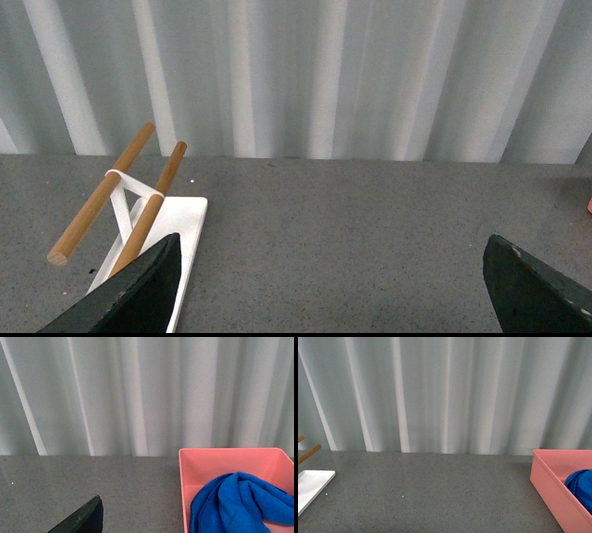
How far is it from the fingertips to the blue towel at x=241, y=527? 323mm
